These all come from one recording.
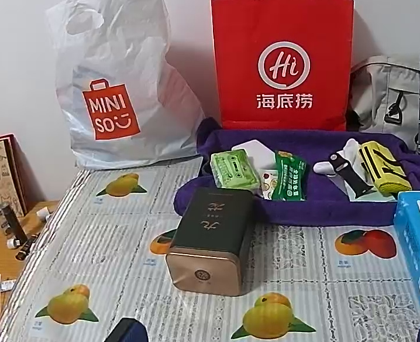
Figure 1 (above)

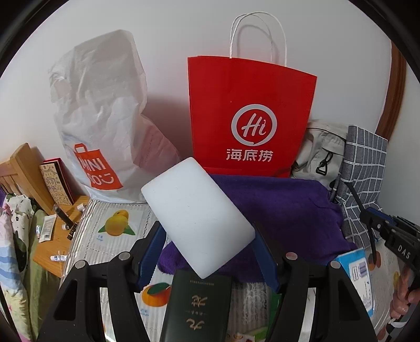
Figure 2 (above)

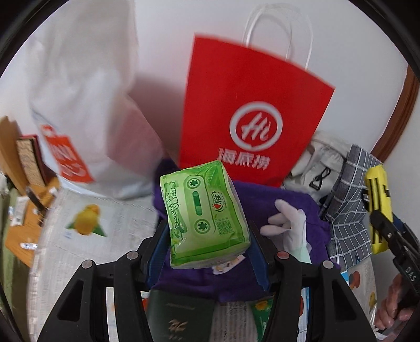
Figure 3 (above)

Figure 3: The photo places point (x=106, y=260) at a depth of 20.0 centimeters.
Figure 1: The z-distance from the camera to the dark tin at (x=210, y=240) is 38.5 centimeters.
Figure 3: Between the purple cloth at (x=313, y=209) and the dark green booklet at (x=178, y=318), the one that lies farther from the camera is the purple cloth.
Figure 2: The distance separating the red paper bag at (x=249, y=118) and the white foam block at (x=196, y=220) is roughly 22.3 centimeters.
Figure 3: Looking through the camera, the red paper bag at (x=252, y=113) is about 21.4 centimeters away.
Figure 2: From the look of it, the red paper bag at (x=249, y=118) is 26.0 centimeters from the camera.
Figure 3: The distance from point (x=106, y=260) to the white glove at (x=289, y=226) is 32.5 centimeters.
